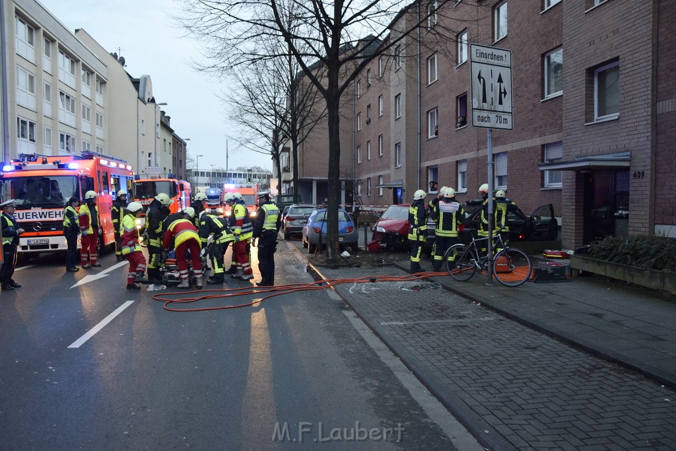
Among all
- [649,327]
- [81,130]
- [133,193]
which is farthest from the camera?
[81,130]

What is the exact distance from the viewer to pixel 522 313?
7082mm

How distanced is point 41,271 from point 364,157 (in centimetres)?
2870

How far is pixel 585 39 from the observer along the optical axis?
12.8 metres

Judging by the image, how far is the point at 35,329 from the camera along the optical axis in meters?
6.79

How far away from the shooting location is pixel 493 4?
1892 centimetres

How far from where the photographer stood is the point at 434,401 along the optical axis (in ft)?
14.3

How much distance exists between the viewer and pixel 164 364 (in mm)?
5344

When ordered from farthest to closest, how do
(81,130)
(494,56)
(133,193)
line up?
(81,130)
(133,193)
(494,56)

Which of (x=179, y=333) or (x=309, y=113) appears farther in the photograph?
(x=309, y=113)

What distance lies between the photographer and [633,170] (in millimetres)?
11094

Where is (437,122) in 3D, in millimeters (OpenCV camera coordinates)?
(4704, -4876, 24938)

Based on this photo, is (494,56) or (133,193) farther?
(133,193)

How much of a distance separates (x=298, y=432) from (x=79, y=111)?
3899 centimetres

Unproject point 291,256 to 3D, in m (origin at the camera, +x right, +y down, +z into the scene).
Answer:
(-1.42, 0.95, 16.11)

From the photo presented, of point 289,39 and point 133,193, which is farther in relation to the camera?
point 133,193

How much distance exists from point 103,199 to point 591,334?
14.0m

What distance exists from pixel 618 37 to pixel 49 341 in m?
12.3

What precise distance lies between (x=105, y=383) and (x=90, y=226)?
364 inches

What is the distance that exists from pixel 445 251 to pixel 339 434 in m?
6.84

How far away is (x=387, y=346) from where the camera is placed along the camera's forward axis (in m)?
6.01

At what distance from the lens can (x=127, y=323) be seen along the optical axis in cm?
716

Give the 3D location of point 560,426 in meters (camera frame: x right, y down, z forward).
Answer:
(1.57, 1.42, 3.72)
